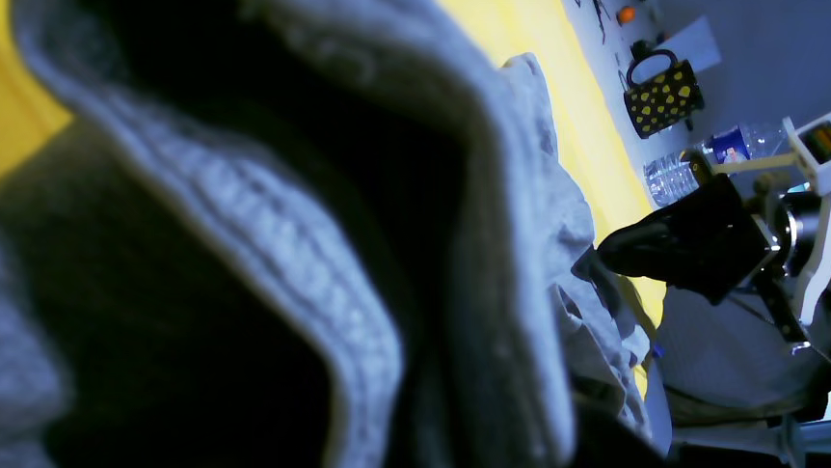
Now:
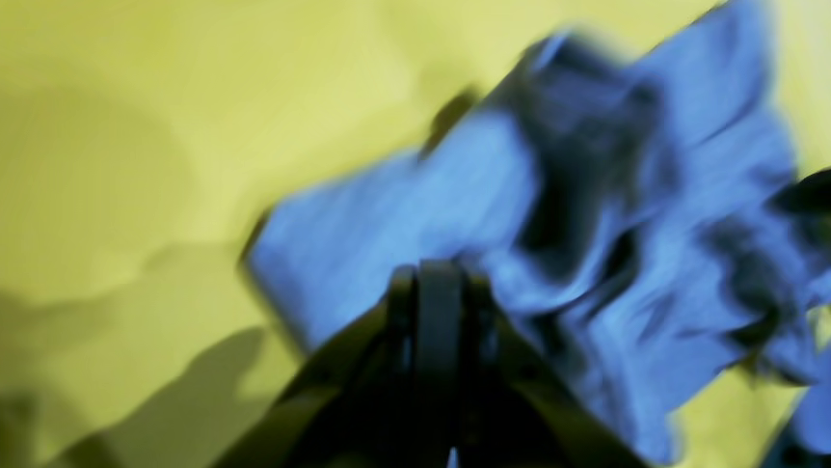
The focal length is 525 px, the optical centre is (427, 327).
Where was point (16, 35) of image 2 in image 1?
out of view
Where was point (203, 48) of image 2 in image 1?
out of view
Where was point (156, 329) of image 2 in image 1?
out of view
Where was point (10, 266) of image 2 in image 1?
out of view
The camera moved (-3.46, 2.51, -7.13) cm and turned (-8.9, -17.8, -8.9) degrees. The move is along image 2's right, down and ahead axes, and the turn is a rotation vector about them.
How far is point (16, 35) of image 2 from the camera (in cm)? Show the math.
Same point in image 1: out of view, so can't triangulate
Depth by eye: about 13.8 cm
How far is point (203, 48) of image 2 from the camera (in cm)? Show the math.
Same point in image 1: out of view, so can't triangulate
Depth by eye: about 16.5 cm
